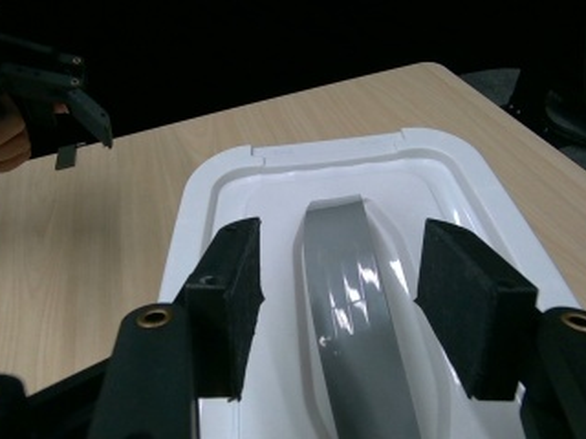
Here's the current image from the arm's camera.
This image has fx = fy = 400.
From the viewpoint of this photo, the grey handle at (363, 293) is 13.5 cm away.
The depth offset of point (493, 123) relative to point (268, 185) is 23.3 cm.
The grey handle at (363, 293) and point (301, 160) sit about 11.8 cm from each other.
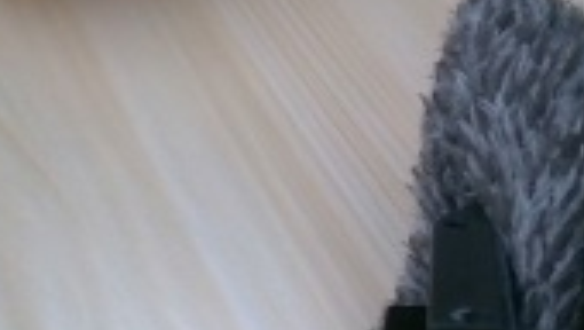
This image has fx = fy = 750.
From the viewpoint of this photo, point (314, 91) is 18.0 cm away.
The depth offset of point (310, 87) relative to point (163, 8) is -3.3 cm.
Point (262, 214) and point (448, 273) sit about 8.6 cm from each other.
